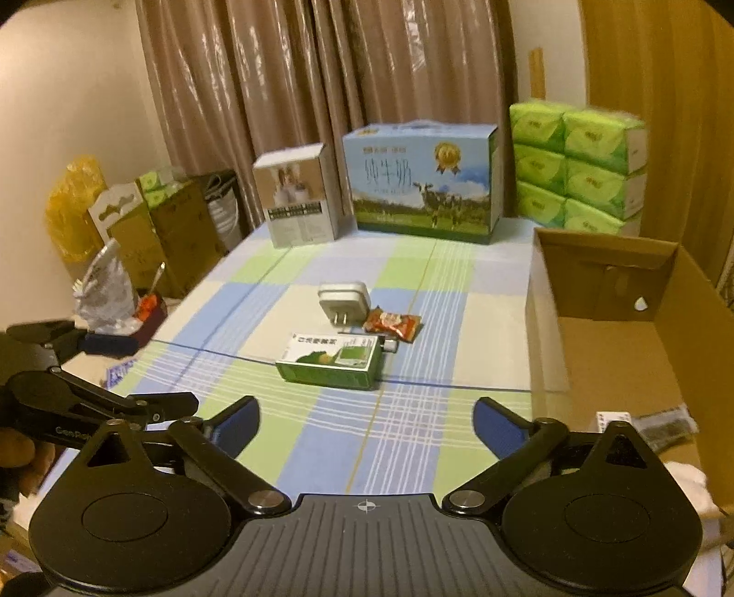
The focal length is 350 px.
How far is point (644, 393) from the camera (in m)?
0.29
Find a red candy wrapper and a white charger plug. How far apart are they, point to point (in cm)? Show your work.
Red candy wrapper: pixel (401, 326), depth ~ 43.4 cm
White charger plug: pixel (345, 303), depth ~ 43.9 cm
Gap across the image ~ 7.7 cm
Depth gap = 43.9 - 43.4 = 0.5 cm
Distance = sqrt(gap across the image**2 + depth gap**2) = sqrt(7.7**2 + 0.5**2) = 7.7 cm
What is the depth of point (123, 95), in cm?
127.7
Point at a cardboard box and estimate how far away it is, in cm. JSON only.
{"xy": [600, 353], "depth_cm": 35.2}
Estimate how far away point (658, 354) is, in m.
0.32
